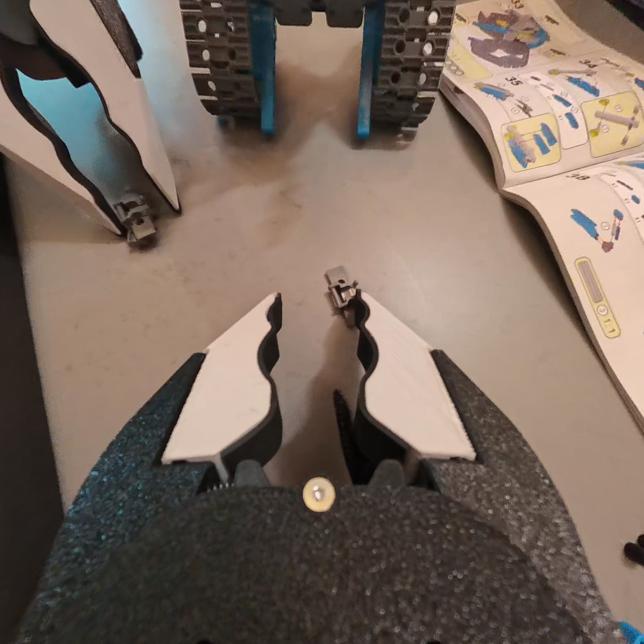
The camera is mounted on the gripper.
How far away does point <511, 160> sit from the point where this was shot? approx. 17.6 cm
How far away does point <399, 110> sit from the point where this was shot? approx. 17.8 cm
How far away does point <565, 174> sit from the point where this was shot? approx. 18.0 cm
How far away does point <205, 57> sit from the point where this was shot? approx. 16.2 cm
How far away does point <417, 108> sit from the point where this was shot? approx. 17.5 cm
